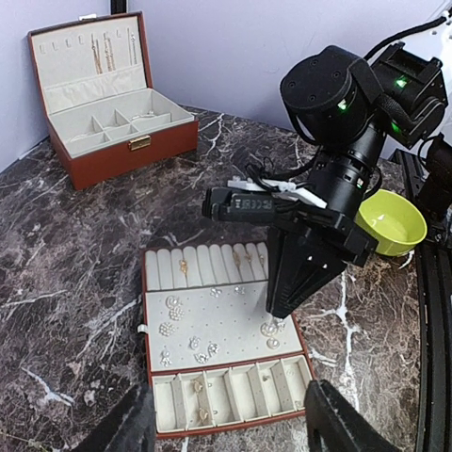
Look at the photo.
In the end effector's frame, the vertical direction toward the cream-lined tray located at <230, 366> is down.
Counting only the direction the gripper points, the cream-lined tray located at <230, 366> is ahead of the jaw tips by 14.1 cm.
